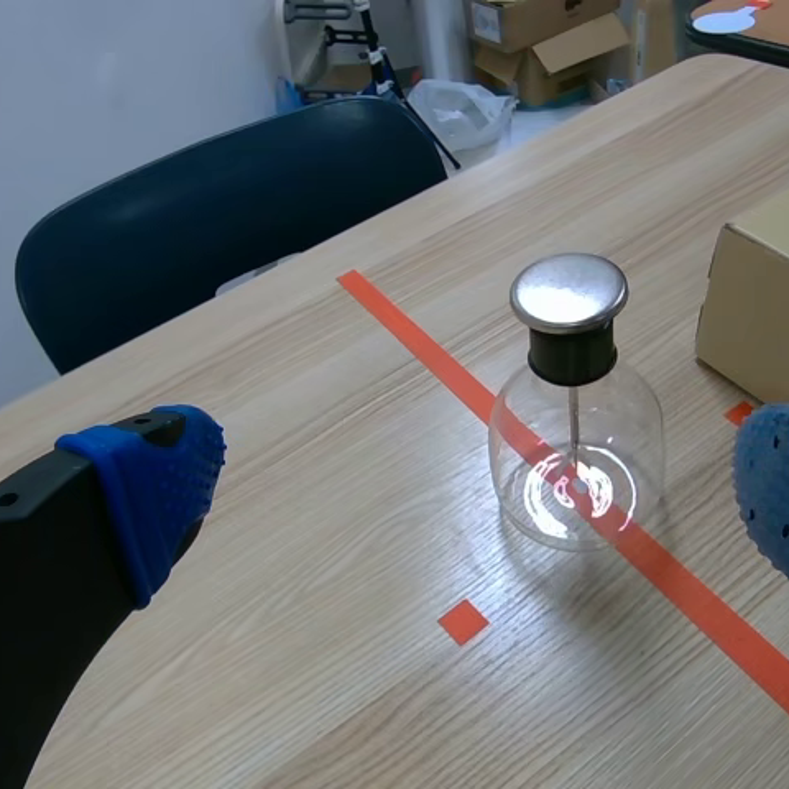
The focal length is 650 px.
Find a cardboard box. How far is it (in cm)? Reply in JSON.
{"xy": [556, 66], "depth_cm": 195.3}
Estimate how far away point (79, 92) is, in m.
1.142
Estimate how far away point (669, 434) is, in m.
0.398
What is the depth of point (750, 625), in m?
0.317
